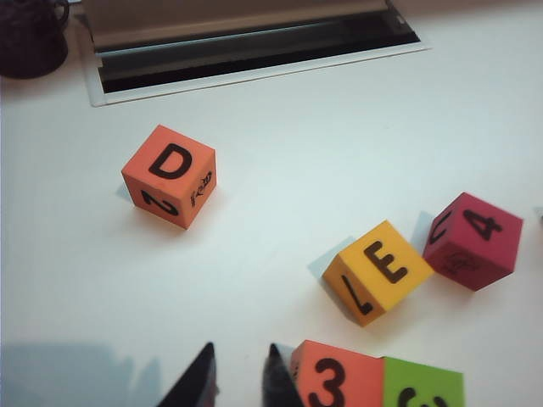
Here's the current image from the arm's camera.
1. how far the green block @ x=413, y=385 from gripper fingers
About 17.9 cm from the green block @ x=413, y=385.
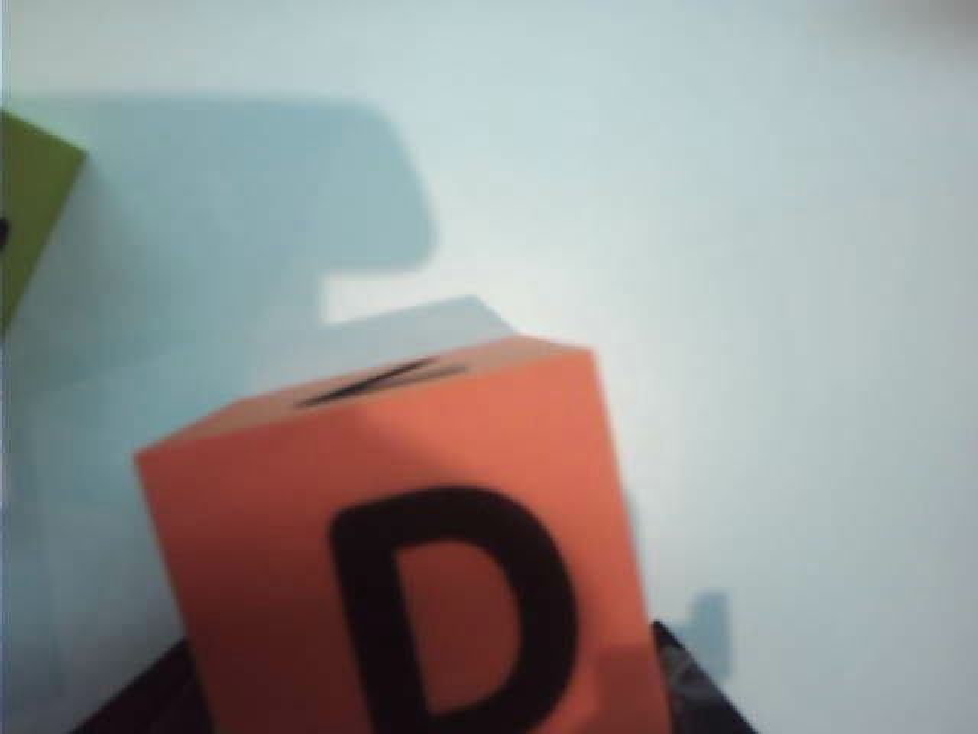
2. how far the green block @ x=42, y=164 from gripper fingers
About 9.1 cm from the green block @ x=42, y=164.
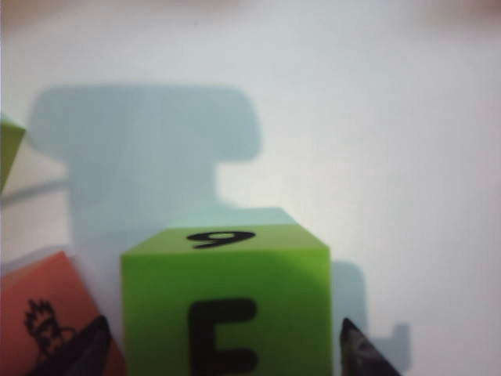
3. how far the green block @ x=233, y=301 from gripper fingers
About 1.6 cm from the green block @ x=233, y=301.
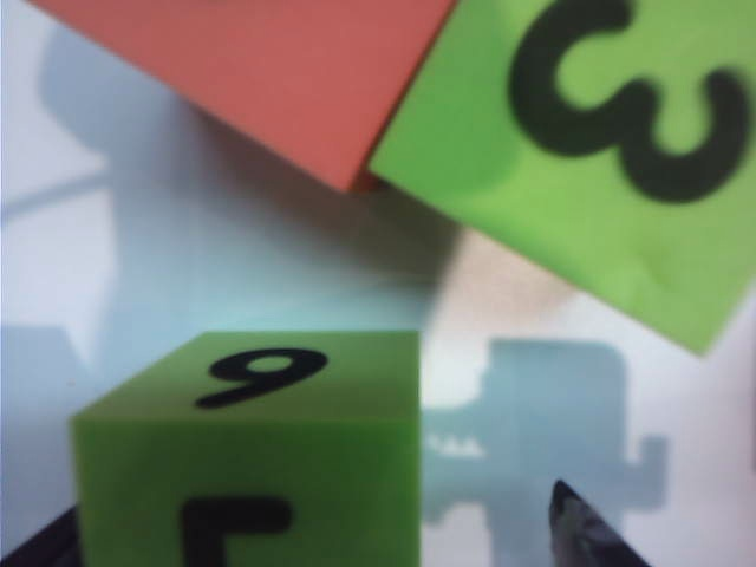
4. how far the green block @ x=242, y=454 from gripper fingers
About 2.4 cm from the green block @ x=242, y=454.
